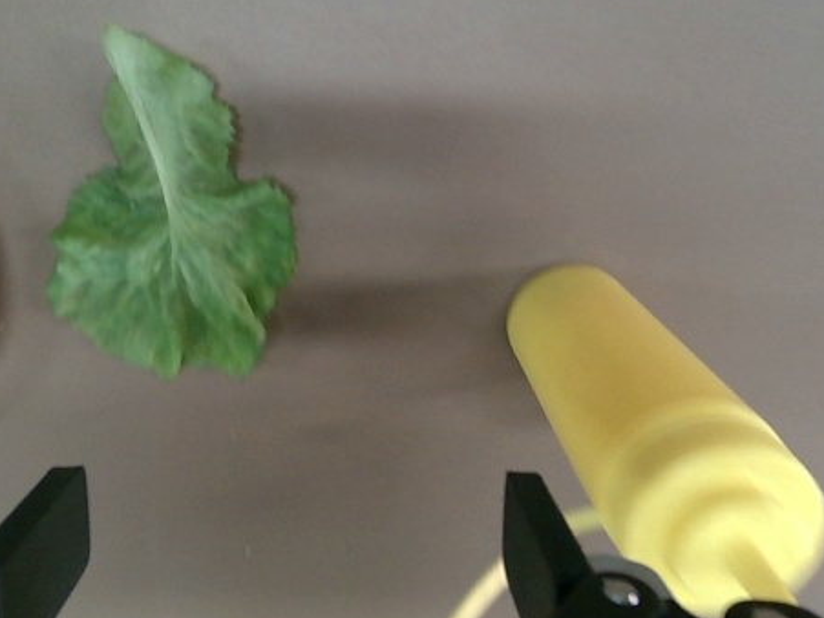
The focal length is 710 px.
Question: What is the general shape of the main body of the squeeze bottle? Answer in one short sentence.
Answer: Its main body is roughly a cylinder.

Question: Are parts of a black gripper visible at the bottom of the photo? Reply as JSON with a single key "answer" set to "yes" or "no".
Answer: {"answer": "yes"}

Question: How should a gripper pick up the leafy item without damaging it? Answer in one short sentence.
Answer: It should pinch it gently, ideally by the thick pale rib, so that it doesn't tear or bruise.

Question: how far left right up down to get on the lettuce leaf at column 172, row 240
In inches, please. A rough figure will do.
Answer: Left: 3 inches, up: 1 inch

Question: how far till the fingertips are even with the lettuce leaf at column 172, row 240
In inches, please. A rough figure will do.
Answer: Approximately 7 inches

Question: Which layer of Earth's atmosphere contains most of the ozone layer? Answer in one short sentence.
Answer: Most of the ozone layer is in the stratosphere.

